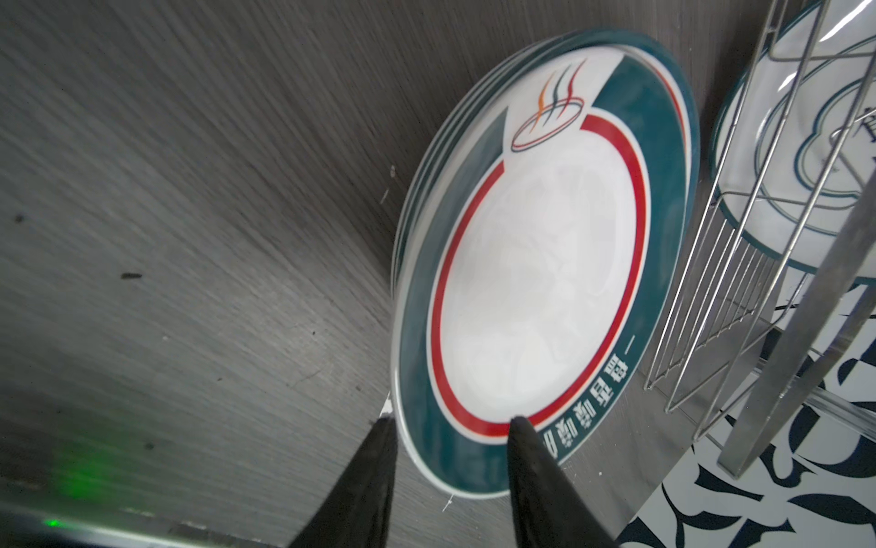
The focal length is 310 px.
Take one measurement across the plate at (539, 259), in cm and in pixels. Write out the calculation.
Real size: about 18.5 cm
Edges: (466, 496), (605, 46)
Size in pixels = sqrt((605 - 466)^2 + (496 - 46)^2) = 471 px
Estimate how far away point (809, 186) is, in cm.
21.6
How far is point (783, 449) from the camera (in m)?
0.69
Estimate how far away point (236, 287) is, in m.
0.12
